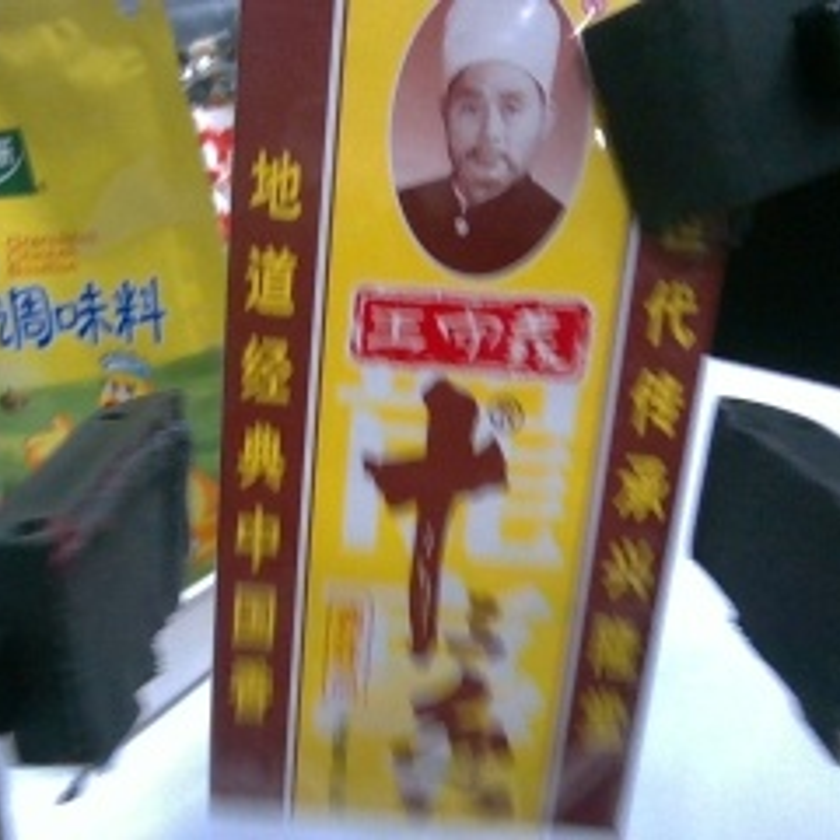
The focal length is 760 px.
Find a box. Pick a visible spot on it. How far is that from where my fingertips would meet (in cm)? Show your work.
Where the fingertips would meet: pixel (439, 471), depth ≈ 11.4 cm
Box: pixel (470, 334), depth ≈ 7.8 cm
Forward = object depth - fingertip depth = 7.8 - 11.4 = -3.6 cm
Right of the fingertips ≈ 0.0 cm
Down from the fingertips ≈ -1.6 cm
Total distance = √(forward² + right² + down²) = √((-3.6)² + 0.0² + (-1.6)²) = 3.9 cm
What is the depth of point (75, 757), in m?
0.068
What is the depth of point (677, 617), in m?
0.303
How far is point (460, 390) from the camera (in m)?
0.078
